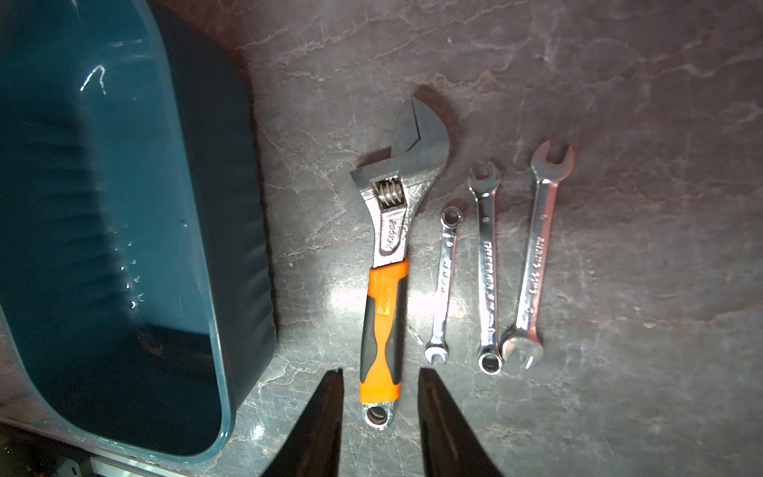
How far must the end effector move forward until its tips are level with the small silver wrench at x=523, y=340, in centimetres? The fingertips would draw level with the small silver wrench at x=523, y=340 after a forward move of 5.6 centimeters.
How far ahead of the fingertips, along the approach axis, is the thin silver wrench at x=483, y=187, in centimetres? Looking down the gripper's axis, the fingertips are behind the thin silver wrench at x=483, y=187 by 8.2 centimeters.
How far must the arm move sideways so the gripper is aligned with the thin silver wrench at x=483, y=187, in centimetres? Taken left-right from the claw, the thin silver wrench at x=483, y=187 is located 5.8 centimeters right.
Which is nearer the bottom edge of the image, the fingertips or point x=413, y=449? Point x=413, y=449 is nearer the bottom of the image than the fingertips.
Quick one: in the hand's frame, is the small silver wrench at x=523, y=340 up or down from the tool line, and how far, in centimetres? The gripper's vertical error to the small silver wrench at x=523, y=340, expressed in its own frame, is 3.7 centimeters down.
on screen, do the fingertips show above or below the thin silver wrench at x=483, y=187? The fingertips appear below the thin silver wrench at x=483, y=187 in the photo.
